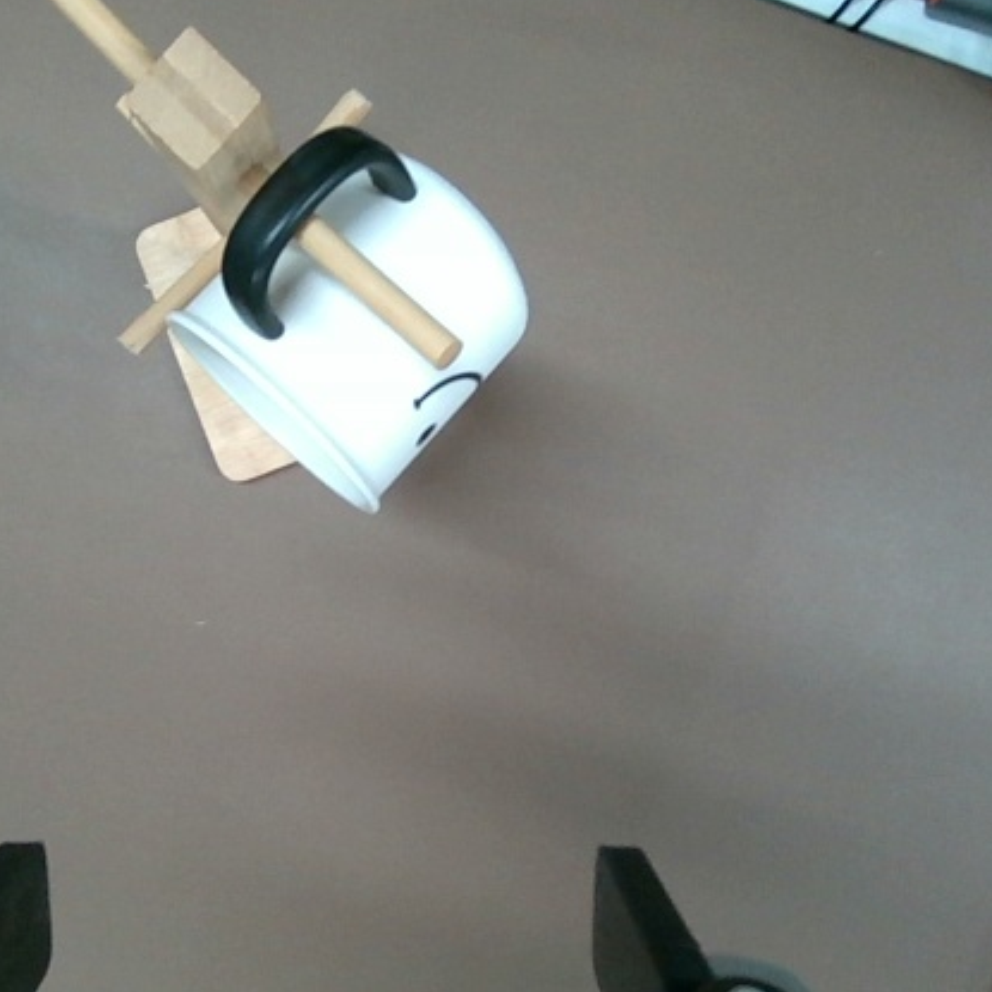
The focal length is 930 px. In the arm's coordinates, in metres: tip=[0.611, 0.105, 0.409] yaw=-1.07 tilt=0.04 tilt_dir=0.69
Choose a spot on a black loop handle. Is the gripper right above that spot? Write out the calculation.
Black loop handle: pixel (333, 154)
Going straight down, the gripper lands at: (370, 610)
Error right in the picture: about 0.001 m
Error up in the picture: about 0.162 m
Picture right, in the arm's axes = (cos(yaw), sin(yaw)) = (cos(-1.07), sin(-1.07)) = (0.480, -0.877)
Picture up, in the arm's axes = (-sin(yaw), cos(yaw)) = (0.877, 0.480)
Move = error right * picture right + error up * picture up = 0.001 * (0.480, -0.877) + 0.162 * (0.877, 0.480) = (0.143, 0.077) m
New position = tip + move = (0.611, 0.105) + (0.143, 0.077) = (0.754, 0.182) m
Distance to move = sqrt(0.143^2 + 0.077^2) = 0.162 m
Lined up (within 0.02 m)? 0.162 >= 0.02, so no
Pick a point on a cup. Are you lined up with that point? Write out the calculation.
Cup: pixel (338, 390)
Going straight down, the gripper lands at: (370, 610)
Error right in the picture: about -0.001 m
Error up in the picture: about 0.102 m
Picture right, in the arm's axes = (cos(yaw), sin(yaw)) = (cos(-1.07), sin(-1.07)) = (0.480, -0.877)
Picture up, in the arm's axes = (-sin(yaw), cos(yaw)) = (0.877, 0.480)
Move = error right * picture right + error up * picture up = -0.001 * (0.480, -0.877) + 0.102 * (0.877, 0.480) = (0.089, 0.050) m
New position = tip + move = (0.611, 0.105) + (0.089, 0.050) = (0.700, 0.155) m
Distance to move = sqrt(0.089^2 + 0.050^2) = 0.102 m
Lined up (within 0.02 m)? 0.102 >= 0.02, so no
